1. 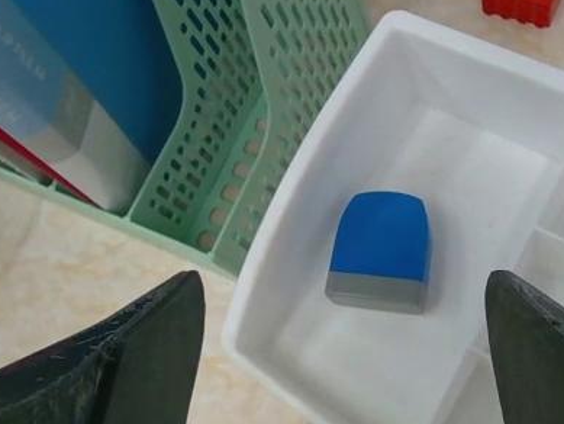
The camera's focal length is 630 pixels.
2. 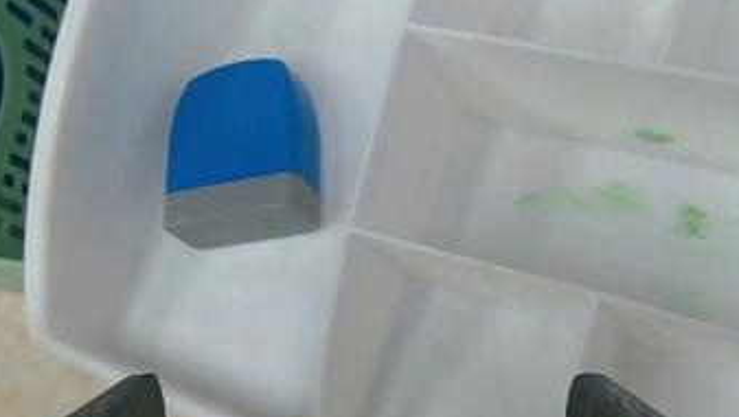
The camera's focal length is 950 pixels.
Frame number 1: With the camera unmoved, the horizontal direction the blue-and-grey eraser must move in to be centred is left.
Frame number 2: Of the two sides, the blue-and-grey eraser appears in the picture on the left.
